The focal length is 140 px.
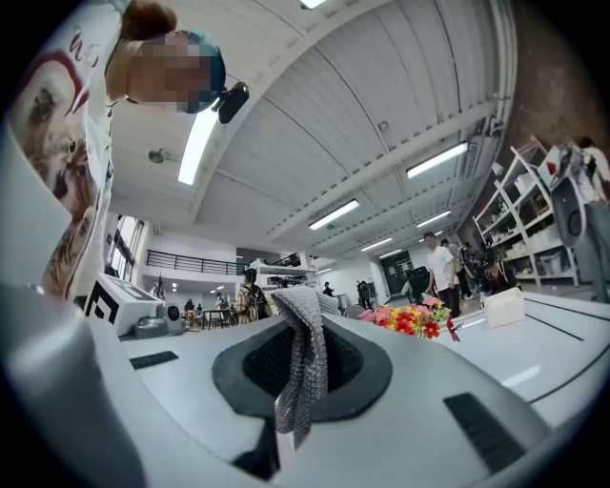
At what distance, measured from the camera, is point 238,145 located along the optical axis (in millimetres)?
1623

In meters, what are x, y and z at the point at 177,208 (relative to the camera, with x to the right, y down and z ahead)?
(-2.675, -0.720, 2.347)

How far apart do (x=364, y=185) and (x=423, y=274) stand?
86.09 inches

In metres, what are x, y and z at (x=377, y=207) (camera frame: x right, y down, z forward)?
(1.950, -0.984, 3.677)

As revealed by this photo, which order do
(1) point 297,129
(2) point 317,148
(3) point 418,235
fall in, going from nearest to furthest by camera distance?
(1) point 297,129
(2) point 317,148
(3) point 418,235

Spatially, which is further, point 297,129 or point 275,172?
point 275,172

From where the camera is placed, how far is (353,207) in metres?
2.747

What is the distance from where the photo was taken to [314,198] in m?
2.987

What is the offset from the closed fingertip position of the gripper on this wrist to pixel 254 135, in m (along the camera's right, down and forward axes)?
(-0.668, -1.443, 1.448)

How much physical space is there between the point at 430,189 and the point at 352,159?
272.4 cm

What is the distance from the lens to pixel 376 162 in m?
2.179

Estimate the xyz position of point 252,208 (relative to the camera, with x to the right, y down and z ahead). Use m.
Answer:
(-1.181, -0.747, 2.941)

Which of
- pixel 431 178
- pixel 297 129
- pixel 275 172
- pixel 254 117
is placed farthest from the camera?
pixel 431 178

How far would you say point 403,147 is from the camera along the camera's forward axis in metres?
1.861

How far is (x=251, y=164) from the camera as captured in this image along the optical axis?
1.961 m

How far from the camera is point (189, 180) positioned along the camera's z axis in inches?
59.50

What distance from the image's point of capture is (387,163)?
6.777 feet

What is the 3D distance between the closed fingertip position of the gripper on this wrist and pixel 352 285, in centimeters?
567.7

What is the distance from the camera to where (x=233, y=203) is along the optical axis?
267.7 cm

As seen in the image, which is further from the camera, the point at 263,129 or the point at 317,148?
the point at 317,148

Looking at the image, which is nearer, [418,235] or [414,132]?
[414,132]

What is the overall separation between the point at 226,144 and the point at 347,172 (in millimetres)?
1977

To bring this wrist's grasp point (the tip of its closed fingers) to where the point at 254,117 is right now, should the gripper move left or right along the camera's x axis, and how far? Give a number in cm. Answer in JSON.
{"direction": "left", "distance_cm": 61.1}

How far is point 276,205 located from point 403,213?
13.051 ft

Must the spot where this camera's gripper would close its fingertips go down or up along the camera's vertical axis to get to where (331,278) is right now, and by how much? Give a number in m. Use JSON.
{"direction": "down", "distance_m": 1.364}

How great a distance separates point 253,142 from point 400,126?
2166 mm

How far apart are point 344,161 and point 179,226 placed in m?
3.898
